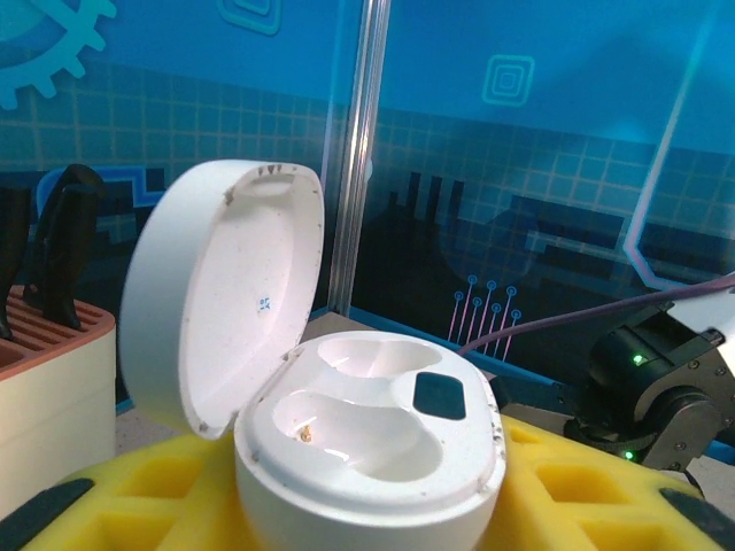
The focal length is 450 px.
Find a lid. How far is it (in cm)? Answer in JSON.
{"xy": [223, 272], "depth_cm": 7.6}
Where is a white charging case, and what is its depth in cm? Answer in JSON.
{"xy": [371, 444], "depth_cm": 6.2}
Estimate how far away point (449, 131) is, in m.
0.790
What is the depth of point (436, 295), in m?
0.875
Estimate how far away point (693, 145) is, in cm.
62.0
